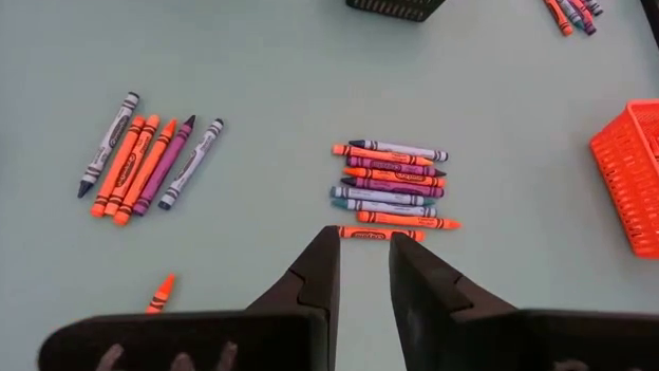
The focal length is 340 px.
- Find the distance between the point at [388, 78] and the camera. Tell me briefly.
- Close to 13.3 inches.
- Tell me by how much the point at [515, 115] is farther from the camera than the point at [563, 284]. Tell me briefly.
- I'd say 2.2 inches.
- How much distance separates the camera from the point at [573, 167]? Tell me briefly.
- That's 13.4 inches.
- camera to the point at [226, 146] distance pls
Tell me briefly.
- I'd estimate 11.3 inches.
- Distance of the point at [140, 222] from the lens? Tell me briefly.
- Looks like 10.1 inches.
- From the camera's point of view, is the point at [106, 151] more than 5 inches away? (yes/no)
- Yes
